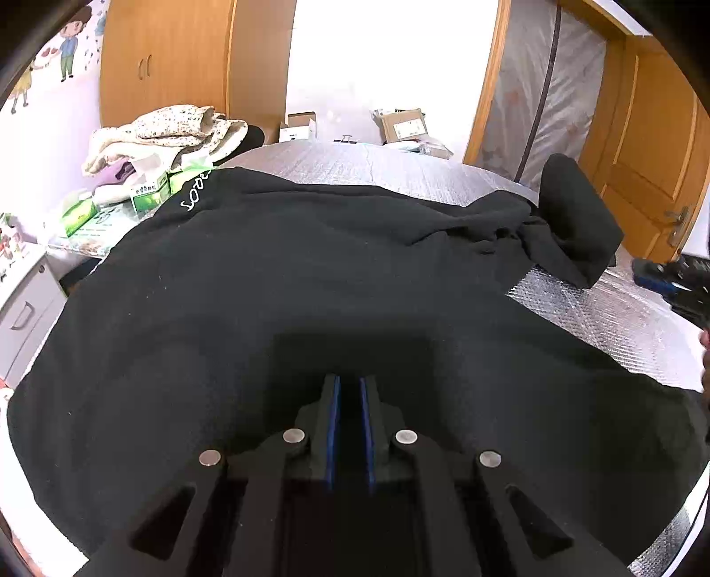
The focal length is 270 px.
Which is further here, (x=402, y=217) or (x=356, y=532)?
(x=402, y=217)

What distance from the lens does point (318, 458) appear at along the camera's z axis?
6.9 centimetres

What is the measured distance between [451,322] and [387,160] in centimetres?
37.1

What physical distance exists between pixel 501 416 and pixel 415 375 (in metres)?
0.05

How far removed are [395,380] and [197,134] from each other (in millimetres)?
758

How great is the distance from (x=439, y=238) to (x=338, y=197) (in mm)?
87

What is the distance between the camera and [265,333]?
0.13m

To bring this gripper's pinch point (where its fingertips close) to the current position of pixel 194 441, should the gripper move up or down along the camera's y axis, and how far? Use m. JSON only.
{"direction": "down", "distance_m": 0.021}

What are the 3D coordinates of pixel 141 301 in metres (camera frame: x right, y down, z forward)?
(-0.132, -0.006, 0.133)

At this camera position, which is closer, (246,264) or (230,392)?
(230,392)

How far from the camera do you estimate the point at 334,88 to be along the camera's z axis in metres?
1.01

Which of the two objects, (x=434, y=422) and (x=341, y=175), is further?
(x=341, y=175)

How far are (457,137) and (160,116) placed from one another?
4.168 ft

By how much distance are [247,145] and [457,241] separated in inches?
28.51

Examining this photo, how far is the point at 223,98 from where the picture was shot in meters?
0.65

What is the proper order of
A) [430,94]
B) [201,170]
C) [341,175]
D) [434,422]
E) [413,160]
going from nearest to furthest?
[434,422]
[341,175]
[413,160]
[201,170]
[430,94]

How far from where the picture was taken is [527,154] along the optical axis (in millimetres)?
1233

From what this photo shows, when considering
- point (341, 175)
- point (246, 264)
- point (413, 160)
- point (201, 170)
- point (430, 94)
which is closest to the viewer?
point (246, 264)

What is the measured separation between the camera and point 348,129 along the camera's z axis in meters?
1.17

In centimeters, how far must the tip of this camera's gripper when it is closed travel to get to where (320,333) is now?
3.0

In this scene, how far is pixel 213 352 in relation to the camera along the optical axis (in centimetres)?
12.2

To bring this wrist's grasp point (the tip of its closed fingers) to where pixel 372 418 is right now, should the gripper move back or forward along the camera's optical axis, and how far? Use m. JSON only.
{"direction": "back", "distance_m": 0.045}

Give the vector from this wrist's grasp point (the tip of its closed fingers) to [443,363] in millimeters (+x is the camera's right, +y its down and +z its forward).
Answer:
(46, -9, 1)

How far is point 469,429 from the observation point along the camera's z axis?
0.358ft

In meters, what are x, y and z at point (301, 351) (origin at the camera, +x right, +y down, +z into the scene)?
(-0.025, 0.019, 0.131)

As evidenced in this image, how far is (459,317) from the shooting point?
0.490 ft

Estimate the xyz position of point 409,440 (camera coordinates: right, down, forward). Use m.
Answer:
(0.017, 0.038, 0.074)
